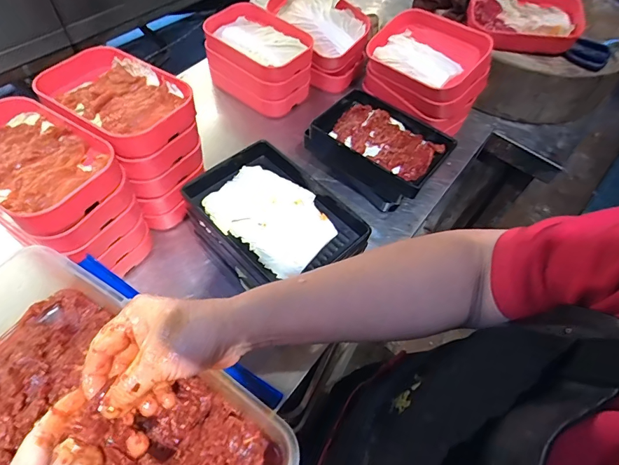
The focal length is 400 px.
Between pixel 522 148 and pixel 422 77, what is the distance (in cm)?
26.4

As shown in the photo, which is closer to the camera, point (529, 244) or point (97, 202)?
point (529, 244)

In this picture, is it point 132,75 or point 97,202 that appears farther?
point 132,75

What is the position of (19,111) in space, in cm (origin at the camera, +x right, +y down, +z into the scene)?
(-34.5, -14.3, 46.3)

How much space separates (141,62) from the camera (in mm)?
510

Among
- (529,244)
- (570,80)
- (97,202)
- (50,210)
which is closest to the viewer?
(529,244)

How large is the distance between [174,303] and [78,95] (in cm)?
34.7

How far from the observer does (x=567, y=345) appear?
22.3cm

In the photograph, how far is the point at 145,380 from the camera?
0.275 m

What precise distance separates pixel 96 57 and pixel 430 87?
0.477 metres

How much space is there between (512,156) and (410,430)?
64.2 cm

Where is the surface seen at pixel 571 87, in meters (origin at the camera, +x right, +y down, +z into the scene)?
(0.458, -0.254, 0.701)

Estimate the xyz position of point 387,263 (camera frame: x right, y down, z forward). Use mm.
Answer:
(64, 25, 323)

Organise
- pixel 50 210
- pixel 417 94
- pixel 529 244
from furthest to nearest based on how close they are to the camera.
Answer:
pixel 417 94 → pixel 50 210 → pixel 529 244

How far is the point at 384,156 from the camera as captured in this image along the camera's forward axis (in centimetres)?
56.5

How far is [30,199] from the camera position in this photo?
39.5 cm

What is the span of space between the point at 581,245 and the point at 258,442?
0.340 meters

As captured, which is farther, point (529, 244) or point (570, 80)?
point (570, 80)

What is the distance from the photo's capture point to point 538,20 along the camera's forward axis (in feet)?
2.313

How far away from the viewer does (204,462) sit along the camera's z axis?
379 mm

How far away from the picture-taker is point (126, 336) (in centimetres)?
29.3

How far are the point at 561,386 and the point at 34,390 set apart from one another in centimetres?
46.3

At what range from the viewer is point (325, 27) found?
704 mm
